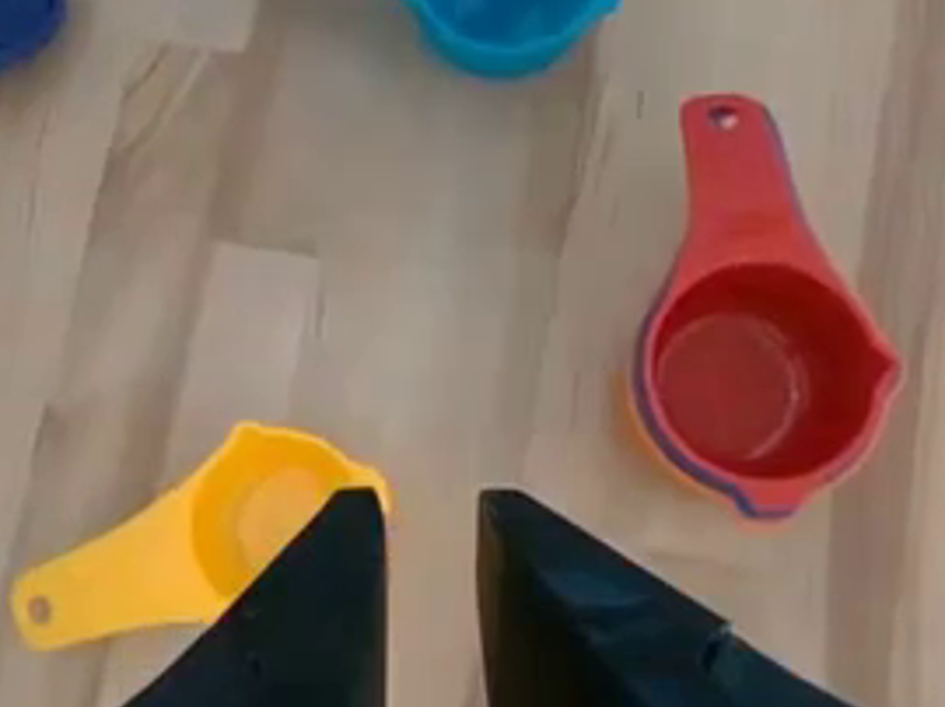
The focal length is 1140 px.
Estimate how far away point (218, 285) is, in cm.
44.5
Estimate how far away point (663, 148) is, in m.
0.443
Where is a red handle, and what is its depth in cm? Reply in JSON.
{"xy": [743, 208], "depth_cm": 37.5}
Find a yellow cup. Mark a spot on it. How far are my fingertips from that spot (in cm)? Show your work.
Where the fingertips would meet: at (440, 528), depth ≈ 10.9 cm
Yellow cup: at (152, 575), depth ≈ 39.5 cm
Ahead = object depth − fingertip depth = 39.5 − 10.9 = 28.6 cm
Right of the fingertips ≈ -7.3 cm
Down from the fingertips ≈ 6.5 cm
Distance = √(ahead² + right² + down²) = √(28.6² + (-7.3)² + 6.5²) = 30.2 cm
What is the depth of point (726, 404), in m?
0.405
